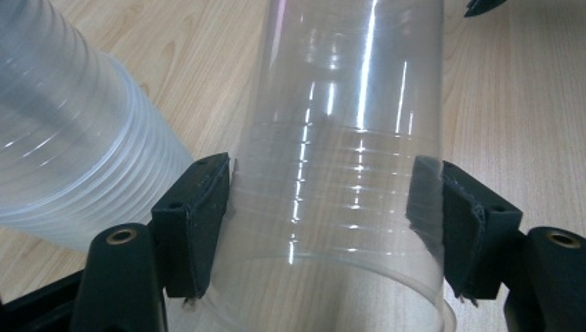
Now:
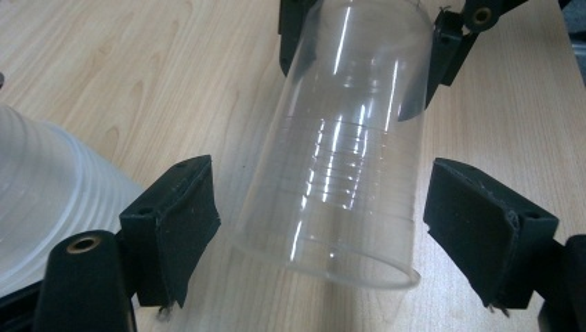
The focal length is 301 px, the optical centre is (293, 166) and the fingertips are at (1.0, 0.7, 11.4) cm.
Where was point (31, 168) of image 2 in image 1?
[88, 89]
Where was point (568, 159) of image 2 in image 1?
out of view
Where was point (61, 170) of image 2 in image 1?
[115, 100]
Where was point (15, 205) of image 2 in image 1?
[68, 127]
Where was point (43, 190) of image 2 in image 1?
[96, 117]
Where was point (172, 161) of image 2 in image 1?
[202, 123]
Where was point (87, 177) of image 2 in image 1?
[137, 116]
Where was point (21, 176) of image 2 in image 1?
[78, 96]
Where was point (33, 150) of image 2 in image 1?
[92, 73]
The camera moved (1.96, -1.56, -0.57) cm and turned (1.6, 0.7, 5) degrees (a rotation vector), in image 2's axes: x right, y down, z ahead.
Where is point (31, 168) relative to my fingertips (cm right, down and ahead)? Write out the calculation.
Match in image 1: (88, 89)
Lens distortion: small
Without the rotation = (88, 89) rotated by (-1.6, -0.7, -5) degrees = (78, 116)
Parallax in y = 116 - 168 = -52 px
Pixels from centre = 116 - 166 = -50 px
Depth = (focal length * move down - pixels from centre * move ahead) / parallax = (301 * (-1.56) - (-50) * (-0.57)) / (-52) = (-469.56 - 28.5) / (-52) = -498.06 / (-52) = 9.6 cm
Right of the camera = (x - centre x) * depth / focal length = (31 - 293) * 9.6 / 301 = -8.4 cm
Down from the camera = (y - centre y) * depth / focal length = (168 - 166) * 9.6 / 301 = 0.1 cm
Offset = (right, down, depth) - fingertips = (-8.4, 0.1, 9.6) - (1.0, 0.7, 11.4) = (-9.4, -0.6, -1.8) cm
Between the fingers? no
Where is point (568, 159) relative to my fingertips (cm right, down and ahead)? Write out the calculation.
Match in image 1: out of view, so can't triangulate
Estimated depth ≈ 18.8 cm
Right of the camera ≈ 17.4 cm
Down from the camera ≈ -0.4 cm
Offset = (right, down, depth) - fingertips = (17.4, -0.4, 18.8) - (1.0, 0.7, 11.4) = (16.4, -1.1, 7.4) cm
Between the fingers? no
